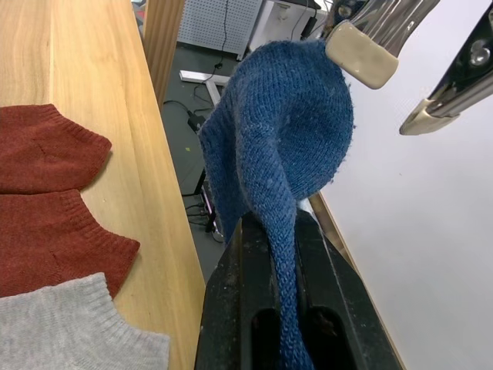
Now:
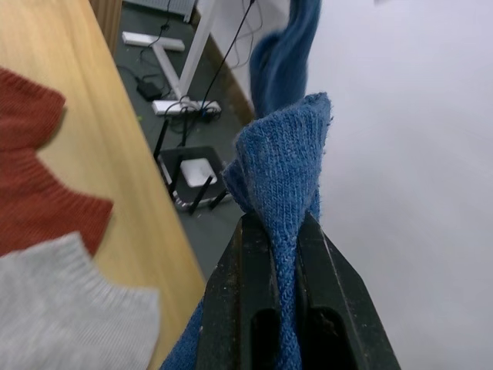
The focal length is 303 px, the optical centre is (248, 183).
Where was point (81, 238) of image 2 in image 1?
[106, 277]
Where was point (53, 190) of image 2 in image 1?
[89, 229]
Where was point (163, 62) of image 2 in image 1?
[214, 97]
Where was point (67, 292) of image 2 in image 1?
[86, 329]
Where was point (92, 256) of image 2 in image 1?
[113, 295]
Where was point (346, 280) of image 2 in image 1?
on the gripper
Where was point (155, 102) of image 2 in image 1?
hidden
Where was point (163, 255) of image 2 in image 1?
[180, 299]
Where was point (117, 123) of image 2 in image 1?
[154, 167]
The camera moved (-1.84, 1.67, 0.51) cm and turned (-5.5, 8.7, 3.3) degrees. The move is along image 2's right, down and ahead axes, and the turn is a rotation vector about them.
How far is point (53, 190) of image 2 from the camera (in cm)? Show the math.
In image 1: (89, 229)
Lens distortion: small
Without the rotation = (89, 229) rotated by (5.5, -8.7, -3.3) degrees = (30, 214)
Disparity in y = 214 - 190 = 24 px
Pixels from centre = 214 - 183 = 31 px
Depth = (focal length * move down - pixels from centre * move ahead) / disparity = (303 * 1.67 - 31 * 0.51) / 24 = (506.01 - 15.81) / 24 = 490.2 / 24 = 20.4 cm
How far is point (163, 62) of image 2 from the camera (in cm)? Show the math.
In image 1: (214, 97)
Lens distortion: small
Without the rotation = (214, 97) rotated by (5.5, -8.7, -3.3) degrees = (158, 65)
Disparity in x = 158 - 163 = -5 px, too small to triangulate
Estimated depth ~ 130.2 cm
